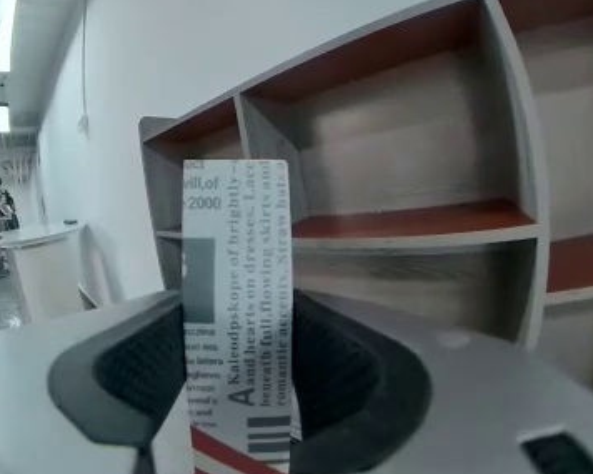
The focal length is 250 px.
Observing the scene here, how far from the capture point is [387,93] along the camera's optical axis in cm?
32.8

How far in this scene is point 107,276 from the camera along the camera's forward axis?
130.1 cm

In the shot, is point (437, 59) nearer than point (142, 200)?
Yes

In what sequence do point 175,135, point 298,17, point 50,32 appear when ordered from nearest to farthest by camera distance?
point 298,17, point 175,135, point 50,32

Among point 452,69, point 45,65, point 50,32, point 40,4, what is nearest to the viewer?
point 452,69

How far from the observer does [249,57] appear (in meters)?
0.431

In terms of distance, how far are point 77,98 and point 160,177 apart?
1.530 m

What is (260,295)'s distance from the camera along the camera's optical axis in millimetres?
95

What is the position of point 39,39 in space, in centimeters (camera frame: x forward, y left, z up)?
(126.0, 279.0, 204.9)

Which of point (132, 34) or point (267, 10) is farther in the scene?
point (132, 34)

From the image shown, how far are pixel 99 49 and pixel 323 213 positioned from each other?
148.4 cm

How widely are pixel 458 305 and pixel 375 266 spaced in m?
0.140

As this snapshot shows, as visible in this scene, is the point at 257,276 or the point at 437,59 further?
the point at 437,59

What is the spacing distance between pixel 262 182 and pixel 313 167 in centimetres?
34.8

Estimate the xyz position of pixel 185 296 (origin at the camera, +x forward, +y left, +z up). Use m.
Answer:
(0.089, 0.040, -0.024)

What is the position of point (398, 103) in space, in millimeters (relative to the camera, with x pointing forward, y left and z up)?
(326, -155, 181)

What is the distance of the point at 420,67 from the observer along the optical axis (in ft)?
0.958

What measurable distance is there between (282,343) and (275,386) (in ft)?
0.069

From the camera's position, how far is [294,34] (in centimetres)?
37.1

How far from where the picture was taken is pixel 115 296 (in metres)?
1.274

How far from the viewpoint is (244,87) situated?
0.293 m

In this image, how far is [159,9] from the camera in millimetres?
520

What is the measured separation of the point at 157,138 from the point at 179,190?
14.4cm
